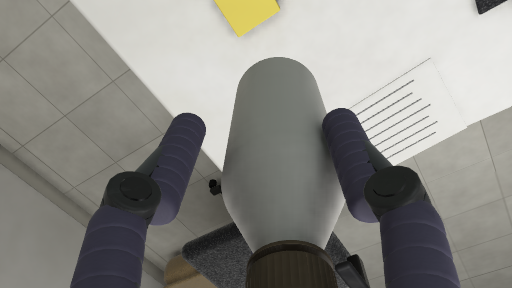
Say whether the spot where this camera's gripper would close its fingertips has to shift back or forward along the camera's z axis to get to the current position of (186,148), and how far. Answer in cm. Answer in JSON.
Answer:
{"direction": "back", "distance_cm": 2.1}

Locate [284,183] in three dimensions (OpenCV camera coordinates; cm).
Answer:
(0.9, 1.3, 10.5)

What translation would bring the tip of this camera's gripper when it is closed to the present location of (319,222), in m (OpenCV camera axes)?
(0.016, 0.012, -0.027)

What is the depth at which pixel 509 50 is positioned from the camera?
2.229ft

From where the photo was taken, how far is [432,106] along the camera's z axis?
0.752m

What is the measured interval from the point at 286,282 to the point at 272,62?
0.126 metres

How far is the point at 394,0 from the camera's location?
0.630m

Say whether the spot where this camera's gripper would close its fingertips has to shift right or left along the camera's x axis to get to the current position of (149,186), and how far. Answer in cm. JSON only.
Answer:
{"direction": "left", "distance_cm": 3.1}

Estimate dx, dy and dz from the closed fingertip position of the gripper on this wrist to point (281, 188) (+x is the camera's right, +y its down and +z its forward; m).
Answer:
(0.005, 0.002, -0.025)

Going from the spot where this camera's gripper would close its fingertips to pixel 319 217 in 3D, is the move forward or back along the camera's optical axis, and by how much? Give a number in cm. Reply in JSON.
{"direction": "back", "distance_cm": 2.7}

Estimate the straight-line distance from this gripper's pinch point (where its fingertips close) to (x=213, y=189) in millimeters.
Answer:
1711

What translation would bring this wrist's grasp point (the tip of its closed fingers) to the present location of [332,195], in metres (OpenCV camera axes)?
(0.022, 0.005, -0.019)

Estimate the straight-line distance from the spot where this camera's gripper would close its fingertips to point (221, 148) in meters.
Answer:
0.709

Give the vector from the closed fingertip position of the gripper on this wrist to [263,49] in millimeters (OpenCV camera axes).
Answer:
(12, -213, 559)

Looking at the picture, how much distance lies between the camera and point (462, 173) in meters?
1.808

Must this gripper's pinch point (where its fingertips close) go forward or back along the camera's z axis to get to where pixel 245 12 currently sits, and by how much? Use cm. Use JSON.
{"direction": "forward", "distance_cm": 50.2}

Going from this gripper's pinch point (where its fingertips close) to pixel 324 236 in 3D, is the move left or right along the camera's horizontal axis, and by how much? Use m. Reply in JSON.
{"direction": "right", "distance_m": 0.018}

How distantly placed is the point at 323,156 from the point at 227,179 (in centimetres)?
3.6

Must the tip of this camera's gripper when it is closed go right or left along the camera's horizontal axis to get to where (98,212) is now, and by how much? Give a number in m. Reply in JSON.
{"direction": "left", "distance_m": 0.041}
